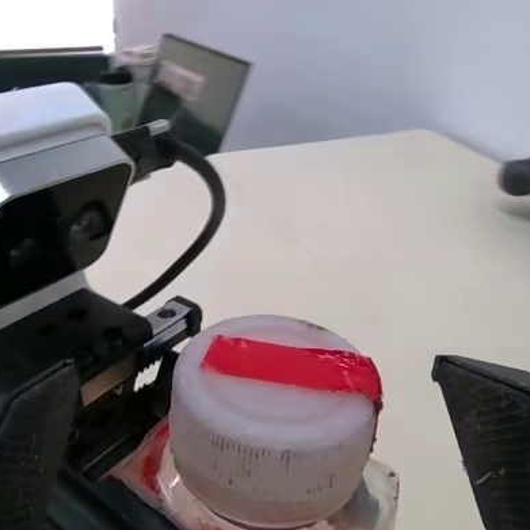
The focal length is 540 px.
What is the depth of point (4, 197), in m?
0.11
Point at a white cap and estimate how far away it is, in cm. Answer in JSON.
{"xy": [273, 454], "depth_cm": 9.0}
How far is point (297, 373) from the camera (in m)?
0.10
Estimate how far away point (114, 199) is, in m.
0.14
